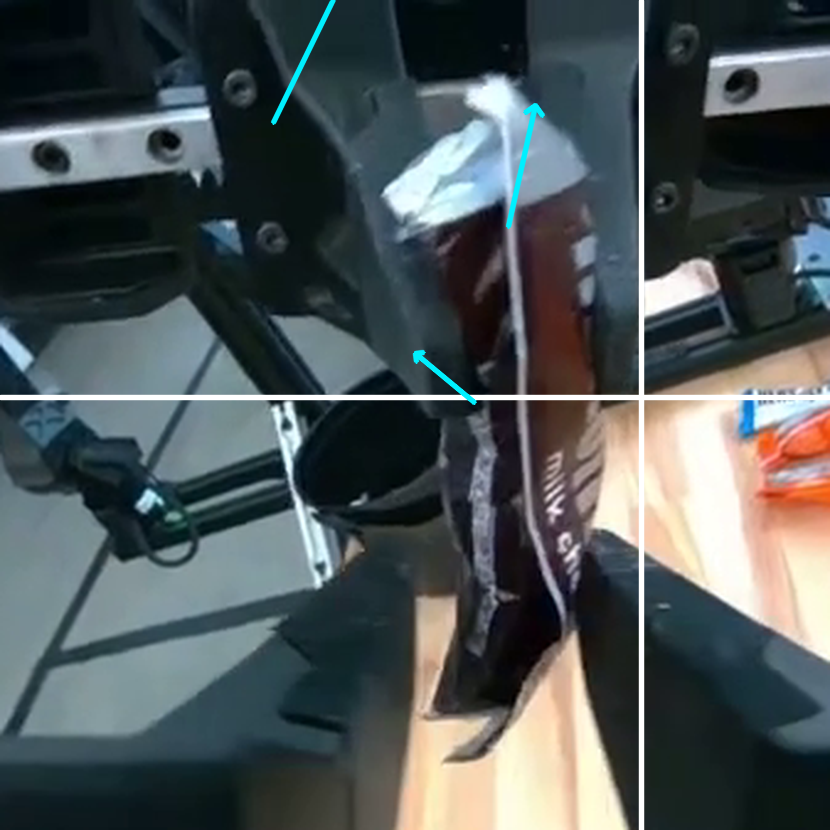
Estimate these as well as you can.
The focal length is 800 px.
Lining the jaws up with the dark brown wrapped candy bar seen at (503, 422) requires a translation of 0 centimetres left and 3 centimetres up.
